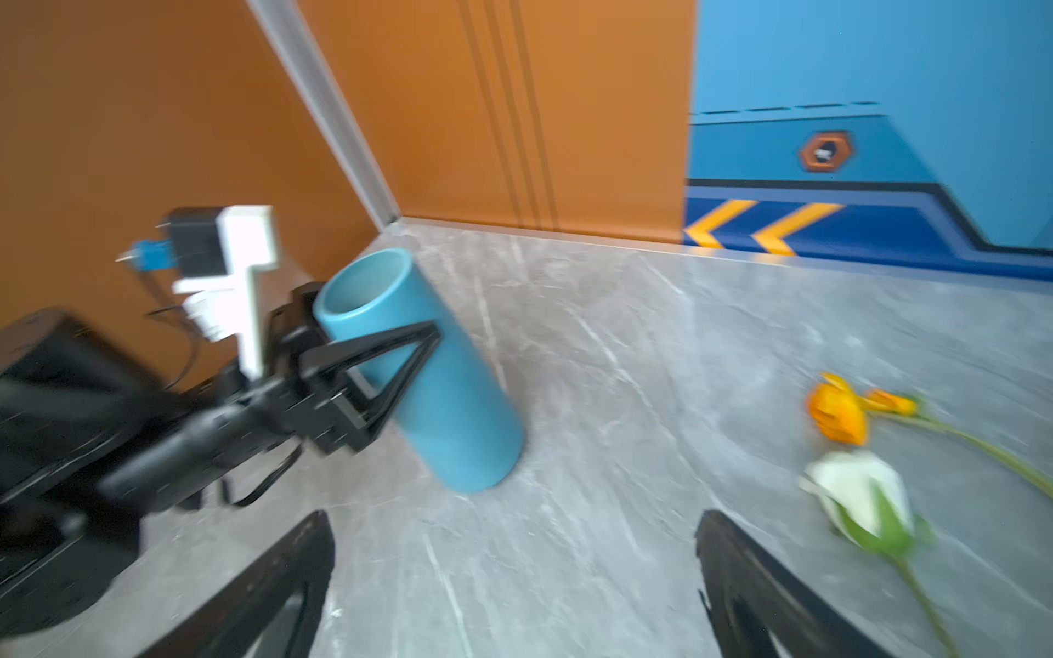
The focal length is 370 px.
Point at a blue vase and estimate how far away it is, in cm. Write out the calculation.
Position in the image: (455, 414)
Edges: (348, 266), (501, 480)
Span in the image = √((501 - 348)² + (480 - 266)²) = 263 px
Actual span ≈ 22.0 cm
Depth = focal length · actual span / span in the image = 370 · 22.0 / 263 = 31.0 cm
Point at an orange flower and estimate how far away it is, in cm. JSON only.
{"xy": [835, 405], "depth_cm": 30.2}
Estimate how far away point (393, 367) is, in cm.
24.5
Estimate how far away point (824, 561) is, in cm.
26.6
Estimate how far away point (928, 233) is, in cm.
39.5
